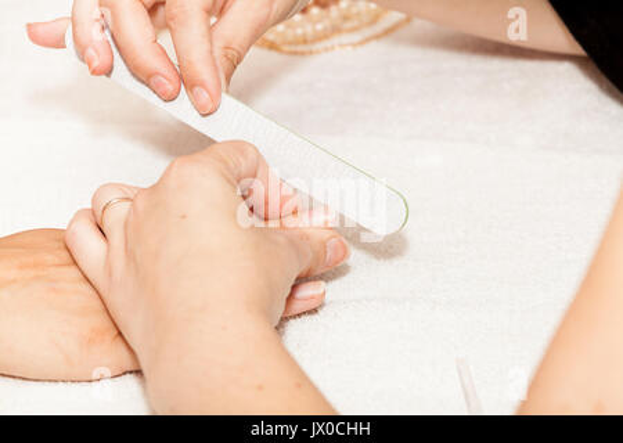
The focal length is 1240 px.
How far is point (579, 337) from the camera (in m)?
0.44
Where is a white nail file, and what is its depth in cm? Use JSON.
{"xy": [284, 155], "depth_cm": 53.7}
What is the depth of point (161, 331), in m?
0.46
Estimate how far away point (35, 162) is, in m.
0.62
